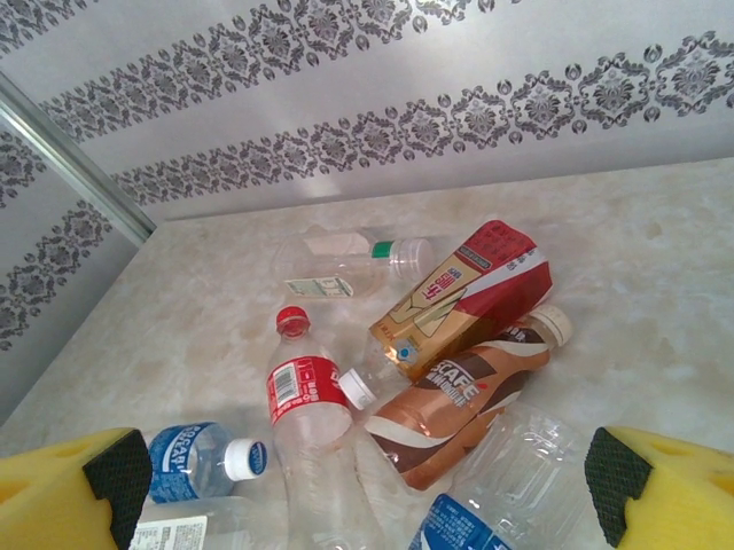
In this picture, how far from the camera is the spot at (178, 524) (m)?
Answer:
Around 0.317 m.
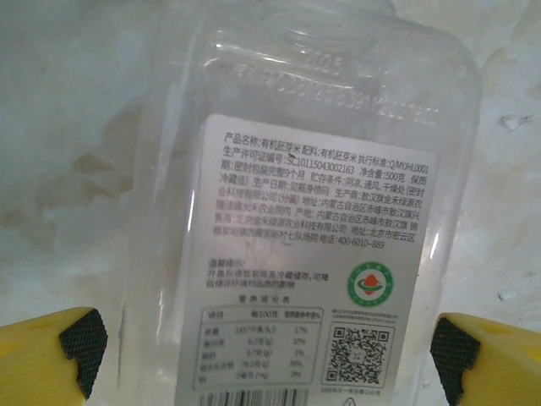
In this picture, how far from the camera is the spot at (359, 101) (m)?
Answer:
Around 0.132 m.
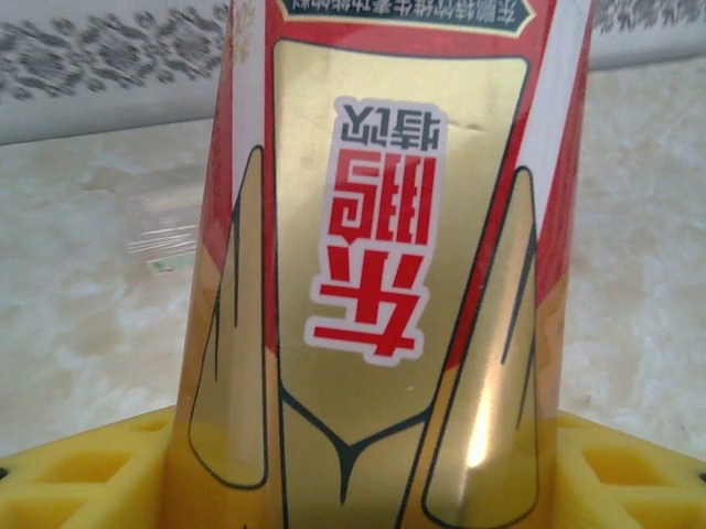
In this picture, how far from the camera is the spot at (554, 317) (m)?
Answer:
Around 0.062 m.
